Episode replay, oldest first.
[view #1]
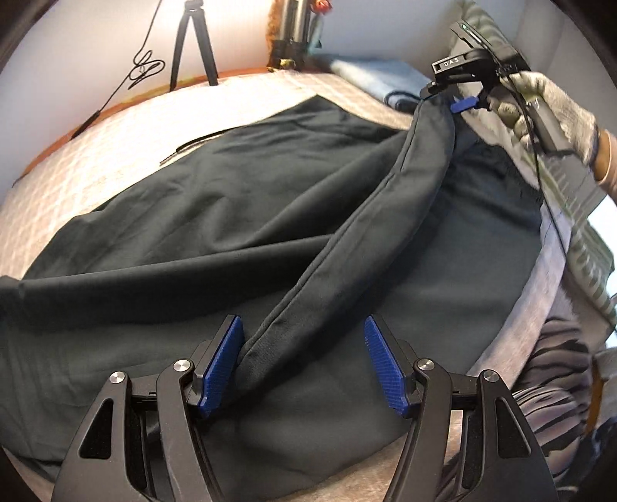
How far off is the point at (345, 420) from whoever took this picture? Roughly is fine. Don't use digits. ninety-five millimetres
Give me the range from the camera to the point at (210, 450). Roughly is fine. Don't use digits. seventy-nine millimetres
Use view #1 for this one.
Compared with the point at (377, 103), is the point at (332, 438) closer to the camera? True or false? true
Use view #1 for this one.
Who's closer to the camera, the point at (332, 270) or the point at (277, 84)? the point at (332, 270)
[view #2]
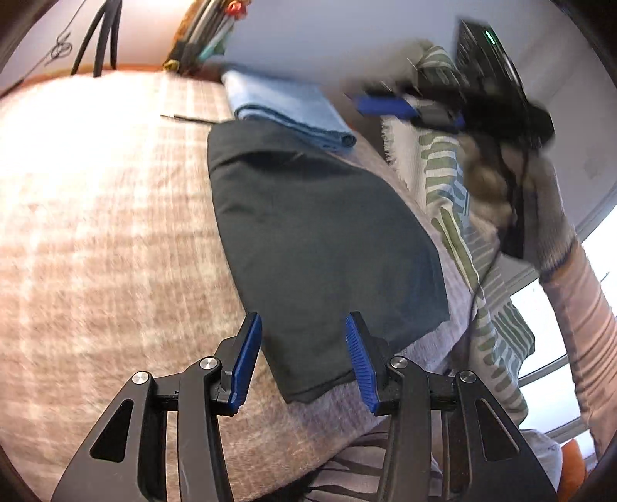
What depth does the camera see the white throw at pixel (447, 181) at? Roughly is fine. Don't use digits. four hundred eighty millimetres
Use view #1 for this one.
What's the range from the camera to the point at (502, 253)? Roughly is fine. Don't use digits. one hundred seventy millimetres
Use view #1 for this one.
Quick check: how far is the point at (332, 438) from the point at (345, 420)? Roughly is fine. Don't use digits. eleven millimetres
